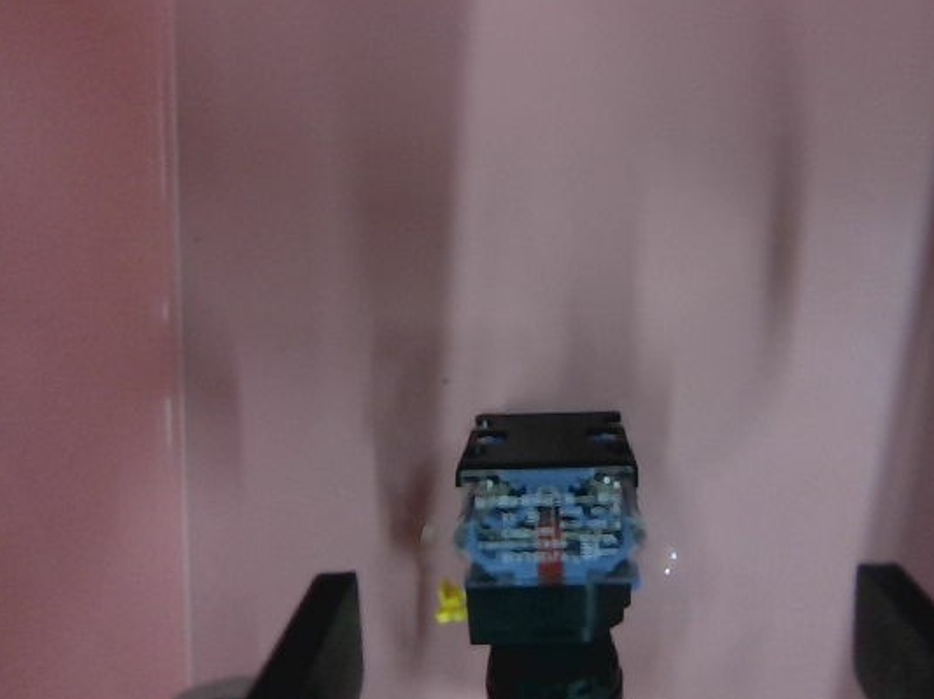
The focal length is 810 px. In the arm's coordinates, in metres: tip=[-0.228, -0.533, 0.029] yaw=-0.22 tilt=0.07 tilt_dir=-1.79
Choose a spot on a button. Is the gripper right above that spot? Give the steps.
Button: pixel (551, 528)
Where the gripper would land: (602, 586)
Gap right in the picture ≈ -0.011 m
Gap up in the picture ≈ 0.015 m
Picture right, in the arm's axes = (cos(yaw), sin(yaw)) = (cos(-0.22), sin(-0.22)) = (0.976, -0.218)
Picture up, in the arm's axes = (-sin(yaw), cos(yaw)) = (0.218, 0.976)
Move = gap right × picture right + gap up × picture up = -0.011 × (0.976, -0.218) + 0.015 × (0.218, 0.976) = (-0.007, 0.017) m
Target = tip + move = (-0.228, -0.533) + (-0.007, 0.017) = (-0.235, -0.516) m
Distance to move = √((-0.007)² + 0.017²) = 0.018 m
Lined up (within 0.02 m)? 0.018 < 0.02, so yes
